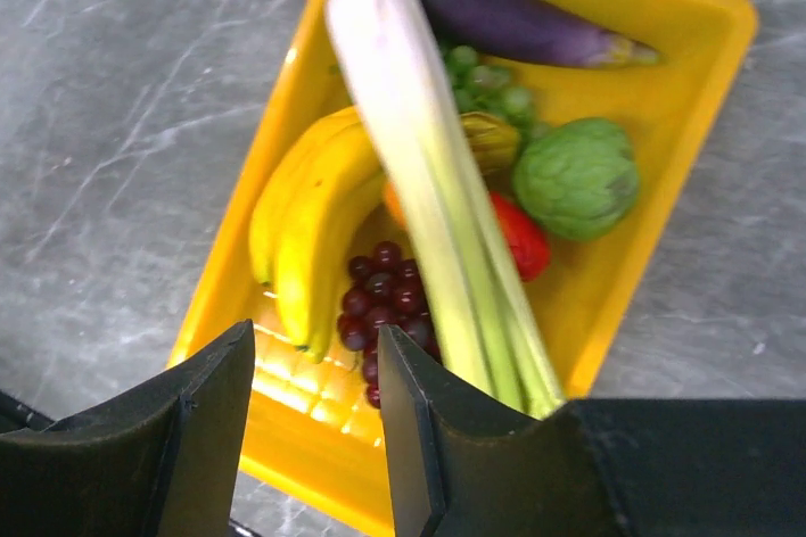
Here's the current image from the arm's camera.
Measured along the approach axis, the fingertips are short of the tray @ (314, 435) by 64 mm.
To grasp the purple eggplant, the jaws have to slide right.
For the fingertips to be even with the purple eggplant, the arm must advance 236 mm.
Laterally, the tray lies away from the gripper tips by 10 mm left.
